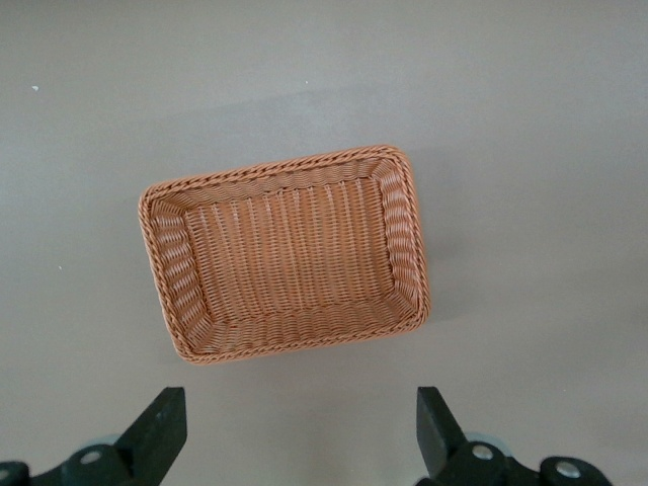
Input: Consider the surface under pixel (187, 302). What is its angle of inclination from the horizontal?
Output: 68 degrees.
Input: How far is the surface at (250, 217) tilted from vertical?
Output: 90 degrees.
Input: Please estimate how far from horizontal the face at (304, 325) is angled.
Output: 67 degrees.
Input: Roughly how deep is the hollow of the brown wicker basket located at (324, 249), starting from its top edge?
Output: 59 mm.
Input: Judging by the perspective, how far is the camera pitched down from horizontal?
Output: 82 degrees.
